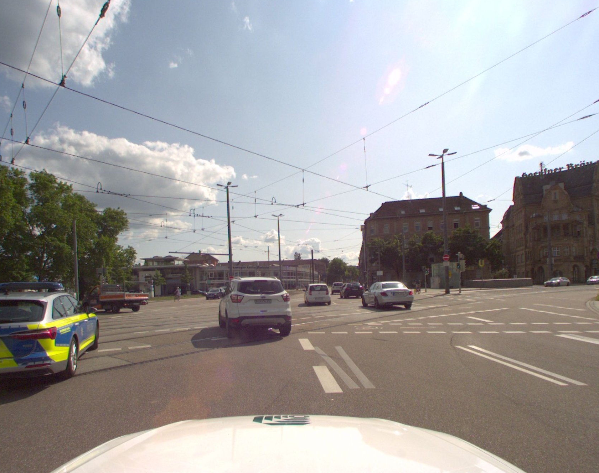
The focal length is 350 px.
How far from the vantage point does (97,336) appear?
25.1 feet

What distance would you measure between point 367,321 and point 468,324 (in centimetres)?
327

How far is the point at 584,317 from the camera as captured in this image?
43.3 ft

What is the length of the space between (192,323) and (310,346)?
24.5ft

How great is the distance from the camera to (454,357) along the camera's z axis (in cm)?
671

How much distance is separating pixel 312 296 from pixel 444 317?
10127mm

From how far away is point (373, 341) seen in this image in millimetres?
8512

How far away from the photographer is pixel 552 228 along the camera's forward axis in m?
72.3

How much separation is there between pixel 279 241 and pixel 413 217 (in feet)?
105

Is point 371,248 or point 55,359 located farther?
point 371,248

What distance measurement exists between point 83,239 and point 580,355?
58.2 metres

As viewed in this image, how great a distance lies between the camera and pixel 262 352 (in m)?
7.29

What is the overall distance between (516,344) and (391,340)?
2723 millimetres

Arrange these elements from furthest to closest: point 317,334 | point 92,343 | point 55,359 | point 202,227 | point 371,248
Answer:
point 371,248 → point 202,227 → point 317,334 → point 92,343 → point 55,359

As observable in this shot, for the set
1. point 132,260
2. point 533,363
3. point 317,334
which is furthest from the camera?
point 132,260

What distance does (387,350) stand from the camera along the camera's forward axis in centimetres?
736

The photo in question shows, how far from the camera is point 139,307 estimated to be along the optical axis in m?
22.9

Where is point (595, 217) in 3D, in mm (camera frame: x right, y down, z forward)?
(64010, -3463, 81073)

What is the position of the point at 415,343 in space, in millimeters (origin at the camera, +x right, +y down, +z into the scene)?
(2767, 2552, 8241)

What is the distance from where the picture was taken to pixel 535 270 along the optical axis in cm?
8299

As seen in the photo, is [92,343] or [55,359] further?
[92,343]

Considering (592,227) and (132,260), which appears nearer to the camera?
(132,260)

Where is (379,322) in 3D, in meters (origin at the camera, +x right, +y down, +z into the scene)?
(2.78, 3.03, 12.05)
